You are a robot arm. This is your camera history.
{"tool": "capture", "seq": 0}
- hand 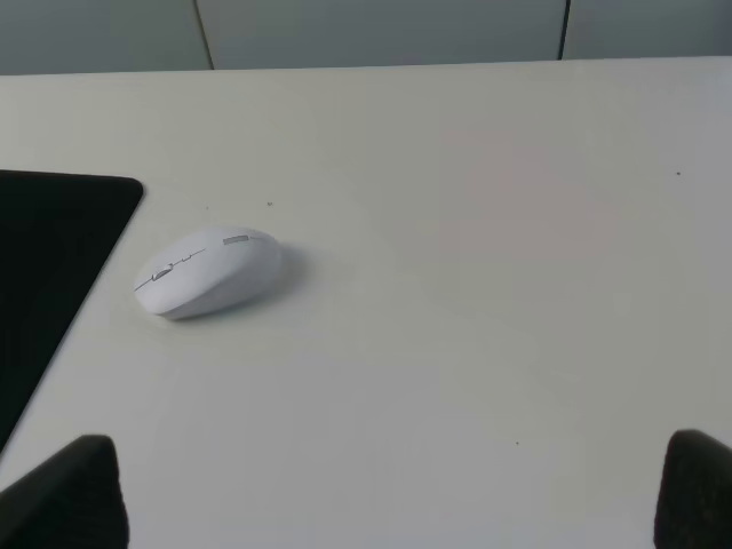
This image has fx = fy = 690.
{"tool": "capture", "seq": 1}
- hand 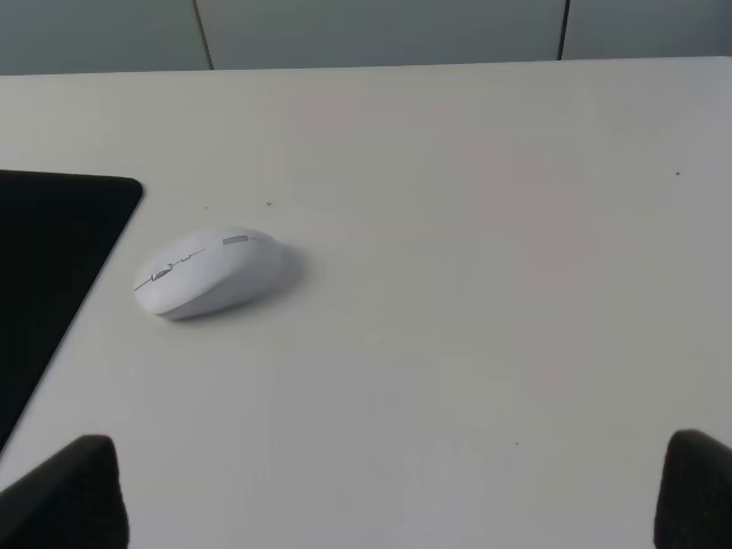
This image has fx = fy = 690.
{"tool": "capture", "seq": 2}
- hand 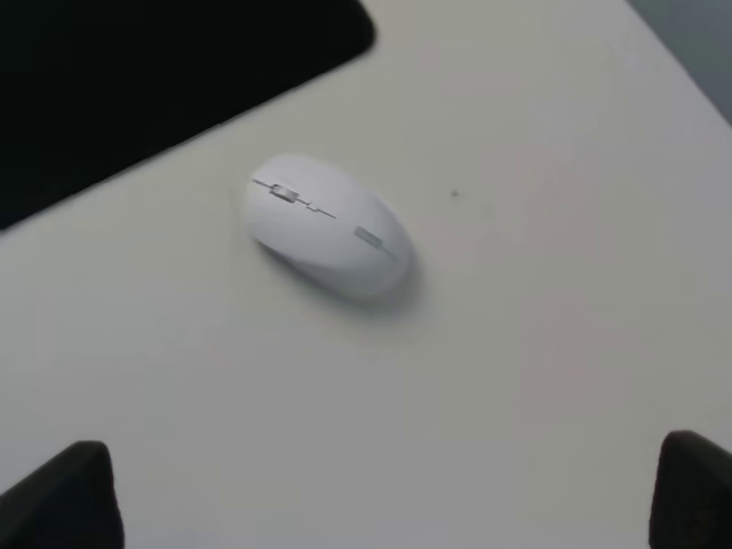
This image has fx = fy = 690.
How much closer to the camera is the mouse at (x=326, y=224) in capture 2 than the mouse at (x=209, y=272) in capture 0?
65 mm.
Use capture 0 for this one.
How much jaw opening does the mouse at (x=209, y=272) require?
58 mm.
